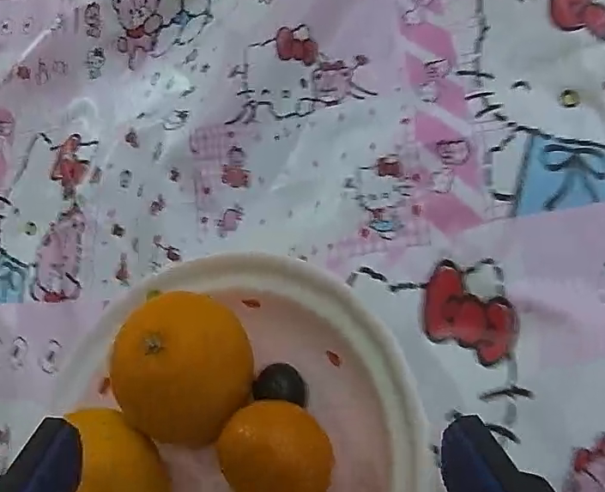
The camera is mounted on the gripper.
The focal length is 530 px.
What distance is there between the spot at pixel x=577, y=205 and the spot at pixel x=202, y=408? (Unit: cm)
16.4 centimeters
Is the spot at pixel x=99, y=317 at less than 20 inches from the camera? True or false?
true
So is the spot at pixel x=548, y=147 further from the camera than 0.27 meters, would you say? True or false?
false
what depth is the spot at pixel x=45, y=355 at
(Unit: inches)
10.7 inches
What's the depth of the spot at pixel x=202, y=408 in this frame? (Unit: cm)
19.4 centimeters
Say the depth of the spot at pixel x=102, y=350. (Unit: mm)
249 millimeters
